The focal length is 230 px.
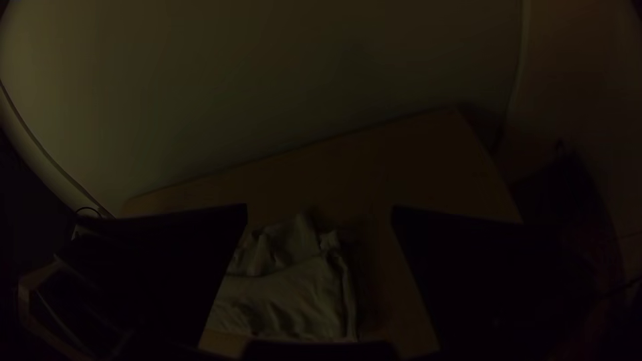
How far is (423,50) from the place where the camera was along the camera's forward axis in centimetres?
40.6

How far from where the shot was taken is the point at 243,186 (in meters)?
0.52

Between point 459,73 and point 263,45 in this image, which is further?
point 459,73

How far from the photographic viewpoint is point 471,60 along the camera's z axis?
422mm

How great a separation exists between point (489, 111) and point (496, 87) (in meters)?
0.09

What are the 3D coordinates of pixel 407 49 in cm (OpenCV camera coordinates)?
(17.6, -20.8, 40.5)

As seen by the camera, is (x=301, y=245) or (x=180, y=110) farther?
(x=180, y=110)

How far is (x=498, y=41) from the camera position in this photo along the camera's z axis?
37.7 centimetres

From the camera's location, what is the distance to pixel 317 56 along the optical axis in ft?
1.35

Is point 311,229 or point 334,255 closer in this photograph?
point 334,255

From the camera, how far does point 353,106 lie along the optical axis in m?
0.51

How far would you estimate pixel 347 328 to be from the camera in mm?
255

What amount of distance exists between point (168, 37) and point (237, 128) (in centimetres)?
27.0

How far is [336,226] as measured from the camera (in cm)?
38.7

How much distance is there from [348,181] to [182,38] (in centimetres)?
43.4

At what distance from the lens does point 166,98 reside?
17.27 inches

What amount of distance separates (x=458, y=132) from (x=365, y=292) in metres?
0.36

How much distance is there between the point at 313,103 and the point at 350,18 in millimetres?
200

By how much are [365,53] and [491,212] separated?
0.37 m

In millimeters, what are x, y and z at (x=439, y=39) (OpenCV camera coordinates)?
(248, -235, 387)

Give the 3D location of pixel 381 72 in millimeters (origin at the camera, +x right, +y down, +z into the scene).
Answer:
(128, -166, 444)
